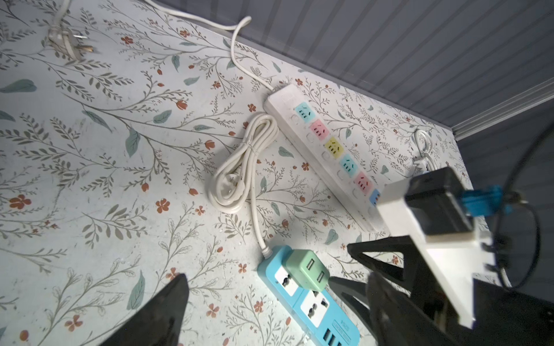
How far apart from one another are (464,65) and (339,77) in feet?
1.02

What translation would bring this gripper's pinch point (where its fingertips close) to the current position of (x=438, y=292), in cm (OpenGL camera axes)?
(12.1, -3.3, -5.1)

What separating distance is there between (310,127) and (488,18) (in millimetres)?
437

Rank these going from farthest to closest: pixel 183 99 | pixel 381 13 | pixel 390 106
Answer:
pixel 390 106 > pixel 381 13 > pixel 183 99

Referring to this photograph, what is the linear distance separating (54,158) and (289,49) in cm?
45.7

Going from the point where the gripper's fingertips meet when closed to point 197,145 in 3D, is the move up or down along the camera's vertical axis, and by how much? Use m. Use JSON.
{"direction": "up", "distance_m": 0.090}

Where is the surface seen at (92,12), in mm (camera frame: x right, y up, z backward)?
(-284, 230, -298)

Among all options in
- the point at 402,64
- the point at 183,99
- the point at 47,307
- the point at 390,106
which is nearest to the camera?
the point at 47,307

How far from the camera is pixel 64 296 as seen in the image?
19.1 centimetres

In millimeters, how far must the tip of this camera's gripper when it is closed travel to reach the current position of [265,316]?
205

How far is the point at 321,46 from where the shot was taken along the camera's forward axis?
18.14 inches

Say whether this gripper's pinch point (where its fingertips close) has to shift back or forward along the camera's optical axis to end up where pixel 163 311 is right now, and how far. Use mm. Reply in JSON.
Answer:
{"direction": "back", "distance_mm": 19}

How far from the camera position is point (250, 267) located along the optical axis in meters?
0.27

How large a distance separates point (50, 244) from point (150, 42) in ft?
0.98

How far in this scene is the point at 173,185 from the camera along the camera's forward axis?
0.26 metres

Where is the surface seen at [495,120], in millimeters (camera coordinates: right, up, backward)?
(719, 163, -639)

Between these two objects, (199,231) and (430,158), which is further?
(430,158)

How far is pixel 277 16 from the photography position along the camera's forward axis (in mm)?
406

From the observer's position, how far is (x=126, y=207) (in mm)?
235

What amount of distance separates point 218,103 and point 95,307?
29.0cm

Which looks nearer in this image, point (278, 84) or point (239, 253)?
point (239, 253)

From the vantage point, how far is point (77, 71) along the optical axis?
0.26 meters

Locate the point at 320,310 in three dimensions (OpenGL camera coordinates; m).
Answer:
(0.057, -0.171, -0.258)

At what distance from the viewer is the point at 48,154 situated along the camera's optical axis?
0.728 ft

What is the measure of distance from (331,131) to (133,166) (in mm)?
327

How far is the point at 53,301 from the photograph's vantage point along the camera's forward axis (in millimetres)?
187
